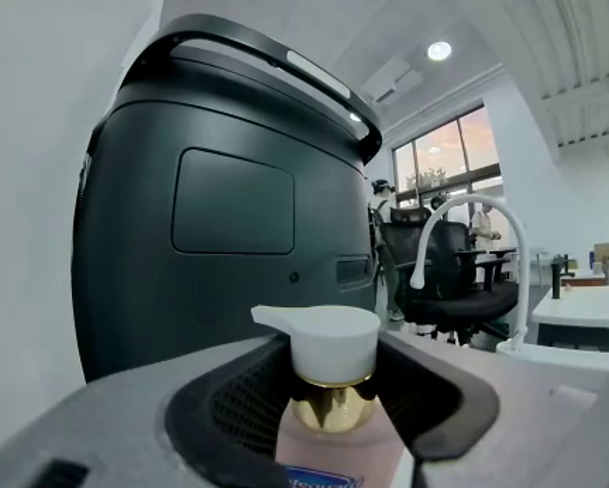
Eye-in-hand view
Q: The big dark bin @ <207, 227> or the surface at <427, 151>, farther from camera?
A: The surface at <427, 151>
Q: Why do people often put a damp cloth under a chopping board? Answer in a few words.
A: To stop it slipping
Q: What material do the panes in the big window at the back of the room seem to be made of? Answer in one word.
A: Glass
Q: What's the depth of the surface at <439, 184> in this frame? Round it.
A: About 5.2m
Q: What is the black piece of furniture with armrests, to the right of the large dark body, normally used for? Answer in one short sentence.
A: It is used for sitting on, often while working at a desk.
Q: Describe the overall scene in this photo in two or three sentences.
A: A gripper in the foreground holds a pump-top container with pinkish contents, close to a large dark machine-like body with rounded edges. Behind it is a bright, white-walled room with office chairs, tables and a few people. A tall window at the back shows a pinkish sky.
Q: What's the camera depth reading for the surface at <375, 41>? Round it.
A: About 3.2m
